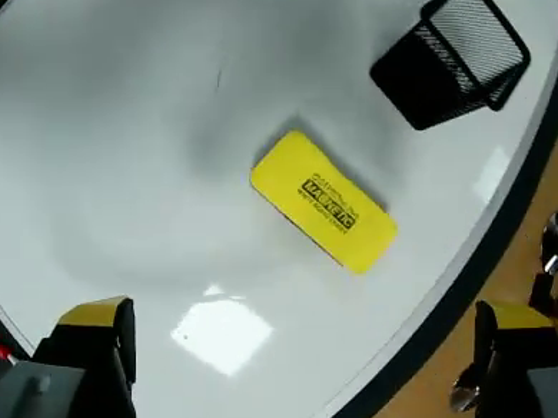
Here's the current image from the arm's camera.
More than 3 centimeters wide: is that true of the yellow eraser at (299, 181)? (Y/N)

Y

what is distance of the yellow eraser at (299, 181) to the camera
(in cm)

20.3 centimeters

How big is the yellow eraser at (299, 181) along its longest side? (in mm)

107 millimeters

